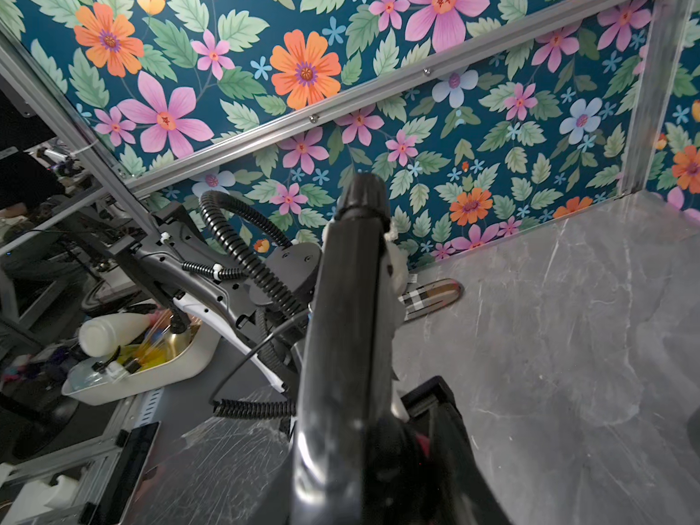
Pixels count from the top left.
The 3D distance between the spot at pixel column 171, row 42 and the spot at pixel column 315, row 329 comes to 0.593 metres.
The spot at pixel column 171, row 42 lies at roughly 0.479 metres from the camera.
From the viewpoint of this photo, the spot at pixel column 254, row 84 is 0.519 metres away.
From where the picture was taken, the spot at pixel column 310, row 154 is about 0.597 metres away.
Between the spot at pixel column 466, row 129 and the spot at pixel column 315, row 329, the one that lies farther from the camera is the spot at pixel column 466, row 129.
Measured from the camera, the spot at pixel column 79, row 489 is 0.652 metres away.
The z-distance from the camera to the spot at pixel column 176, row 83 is 0.511 metres.
